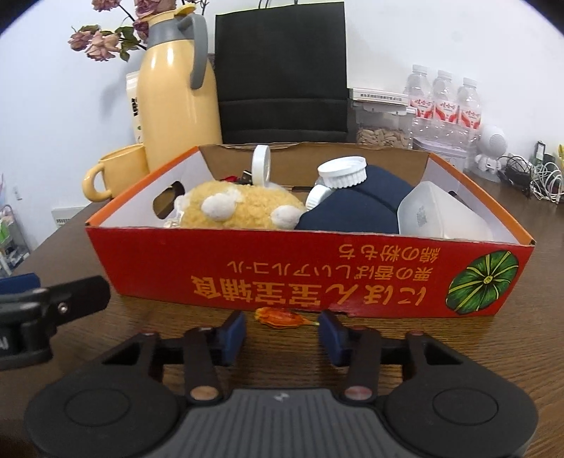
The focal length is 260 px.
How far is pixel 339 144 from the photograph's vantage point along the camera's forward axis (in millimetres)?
306

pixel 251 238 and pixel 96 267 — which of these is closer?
pixel 251 238

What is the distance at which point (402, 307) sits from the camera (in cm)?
15.7

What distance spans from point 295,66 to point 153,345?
18.88 inches

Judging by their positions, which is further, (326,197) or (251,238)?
(326,197)

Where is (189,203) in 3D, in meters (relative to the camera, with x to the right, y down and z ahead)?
(-0.067, -0.036, 0.177)

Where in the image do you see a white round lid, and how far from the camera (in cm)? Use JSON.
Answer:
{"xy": [261, 166], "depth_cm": 20.0}

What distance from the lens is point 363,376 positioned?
0.208 ft

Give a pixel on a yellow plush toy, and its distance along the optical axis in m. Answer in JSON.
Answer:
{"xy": [243, 208], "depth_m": 0.179}

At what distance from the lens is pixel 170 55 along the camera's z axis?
28.1 centimetres

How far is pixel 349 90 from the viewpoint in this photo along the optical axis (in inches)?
14.84

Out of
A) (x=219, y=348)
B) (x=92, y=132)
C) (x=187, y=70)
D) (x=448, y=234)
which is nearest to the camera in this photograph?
(x=219, y=348)

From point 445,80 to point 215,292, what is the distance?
59.9 cm

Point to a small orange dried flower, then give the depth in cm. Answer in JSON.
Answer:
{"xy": [280, 317], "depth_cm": 16.4}

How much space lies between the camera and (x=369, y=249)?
0.132m

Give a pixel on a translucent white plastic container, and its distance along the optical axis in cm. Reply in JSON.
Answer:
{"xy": [437, 215], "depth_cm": 14.0}

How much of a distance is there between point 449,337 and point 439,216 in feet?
0.273

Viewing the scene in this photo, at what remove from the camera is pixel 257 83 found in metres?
0.412

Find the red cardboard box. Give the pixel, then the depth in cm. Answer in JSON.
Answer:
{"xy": [317, 282], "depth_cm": 15.1}

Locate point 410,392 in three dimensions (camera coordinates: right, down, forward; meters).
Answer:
(0.031, 0.034, 0.052)

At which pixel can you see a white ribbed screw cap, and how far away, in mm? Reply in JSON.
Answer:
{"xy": [344, 173], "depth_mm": 192}

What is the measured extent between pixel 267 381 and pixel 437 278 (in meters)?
0.117

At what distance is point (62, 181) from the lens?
0.739 meters
